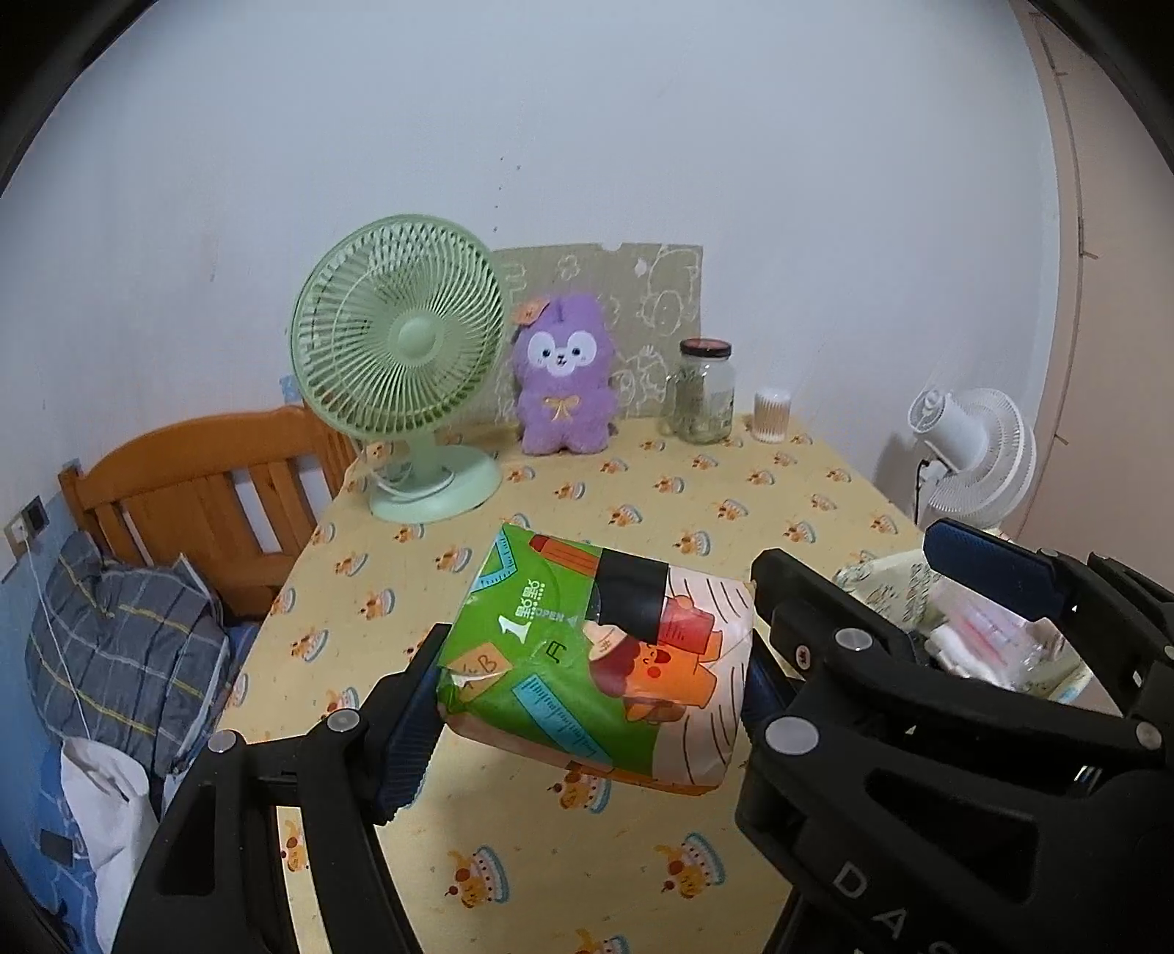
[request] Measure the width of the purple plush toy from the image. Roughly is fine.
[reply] 5 inches
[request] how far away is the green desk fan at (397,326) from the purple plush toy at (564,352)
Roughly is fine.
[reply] 11 inches
